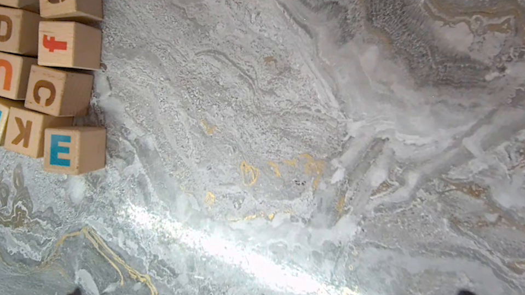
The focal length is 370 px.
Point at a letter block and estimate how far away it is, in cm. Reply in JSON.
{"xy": [60, 91], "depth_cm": 25.8}
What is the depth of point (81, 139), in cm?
25.7
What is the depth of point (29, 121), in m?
0.263
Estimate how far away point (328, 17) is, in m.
0.247
